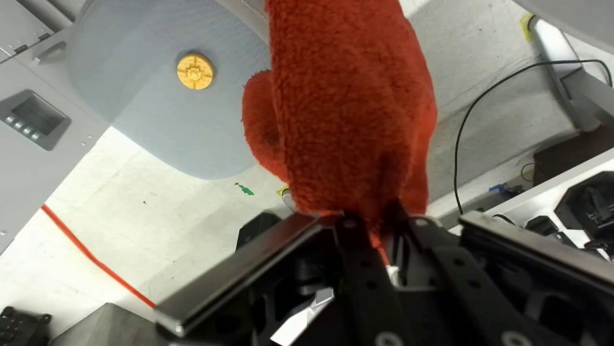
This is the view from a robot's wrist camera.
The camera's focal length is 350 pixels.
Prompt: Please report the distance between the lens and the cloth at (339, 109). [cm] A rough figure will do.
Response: 14 cm

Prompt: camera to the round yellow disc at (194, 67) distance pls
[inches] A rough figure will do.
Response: 29 in

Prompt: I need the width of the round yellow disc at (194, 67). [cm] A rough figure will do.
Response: 7 cm

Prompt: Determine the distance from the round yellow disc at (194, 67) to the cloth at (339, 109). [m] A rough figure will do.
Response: 0.66 m

